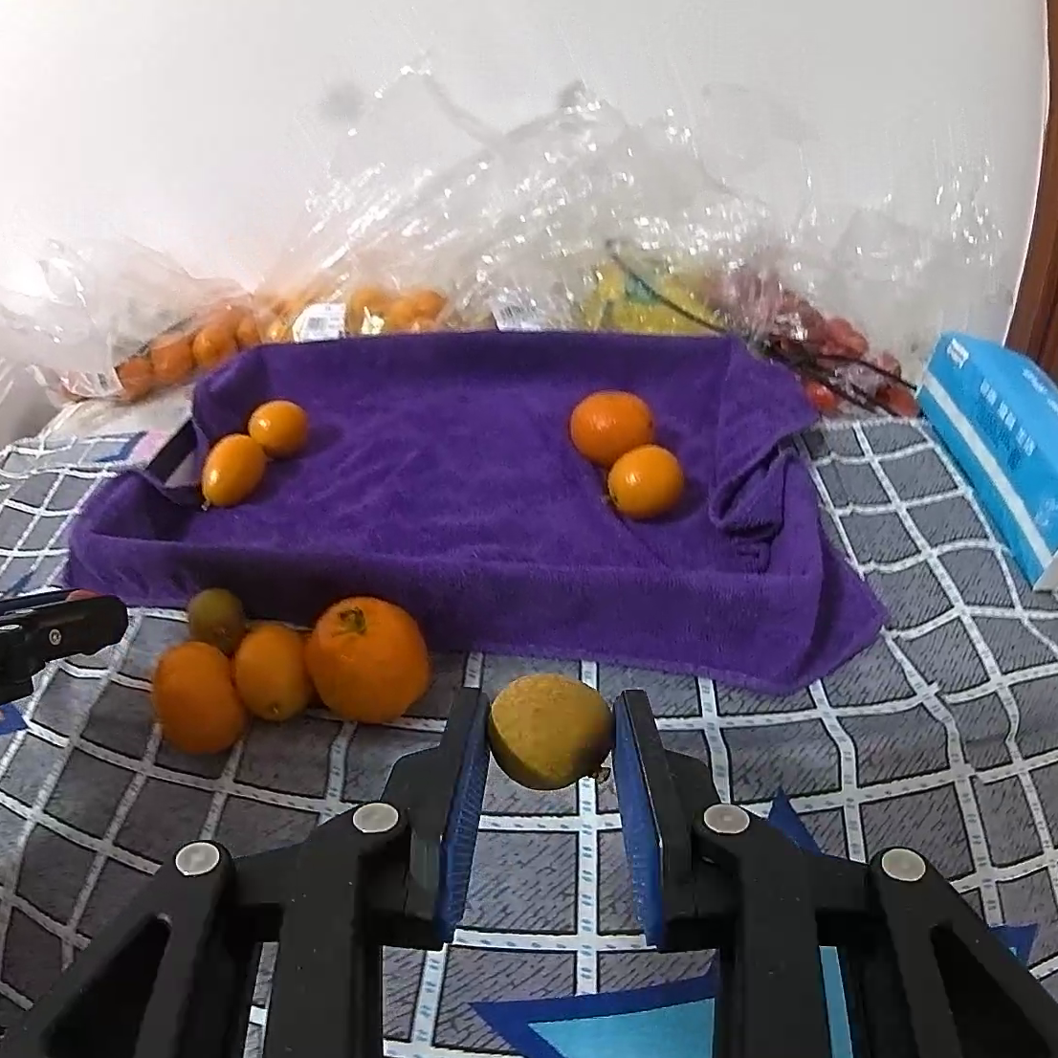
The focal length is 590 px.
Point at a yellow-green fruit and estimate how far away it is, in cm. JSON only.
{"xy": [550, 732], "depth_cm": 10.8}
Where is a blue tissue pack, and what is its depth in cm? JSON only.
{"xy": [1028, 462], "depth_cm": 21.7}
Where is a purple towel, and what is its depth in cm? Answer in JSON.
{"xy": [464, 500], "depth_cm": 27.8}
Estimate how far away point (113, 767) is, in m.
0.17
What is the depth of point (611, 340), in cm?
34.0
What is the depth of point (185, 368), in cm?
41.8
